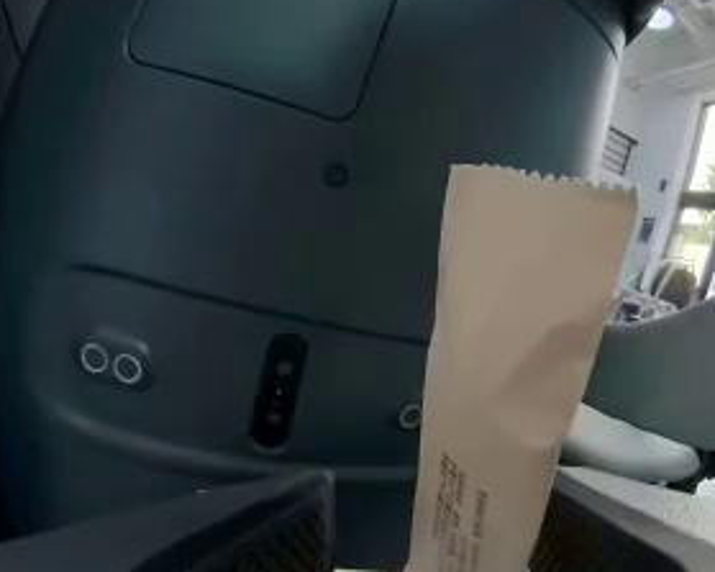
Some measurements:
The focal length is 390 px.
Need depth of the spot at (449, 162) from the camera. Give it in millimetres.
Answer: 259 mm.
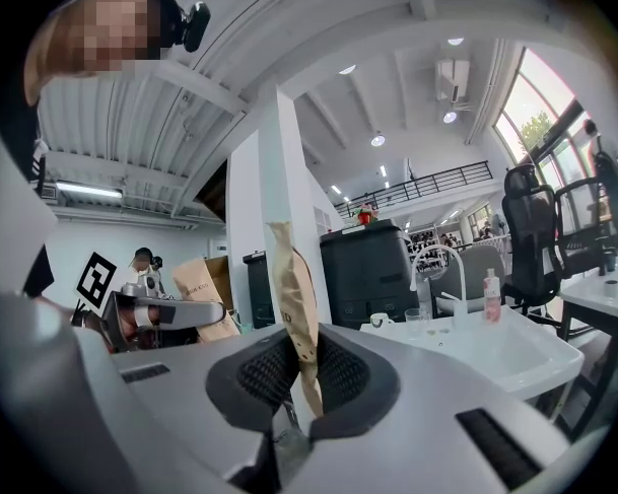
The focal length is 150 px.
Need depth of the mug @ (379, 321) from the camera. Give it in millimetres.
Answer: 579 mm.
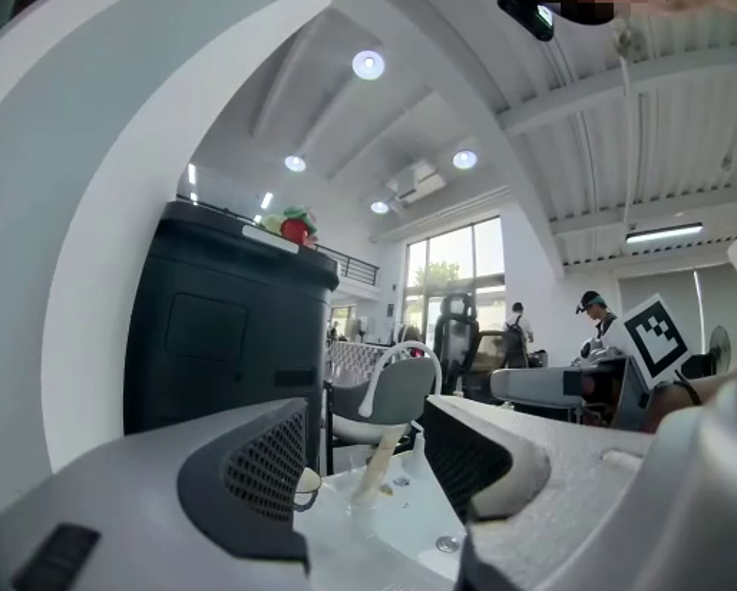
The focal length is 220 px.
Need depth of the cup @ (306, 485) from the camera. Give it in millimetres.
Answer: 280 mm.
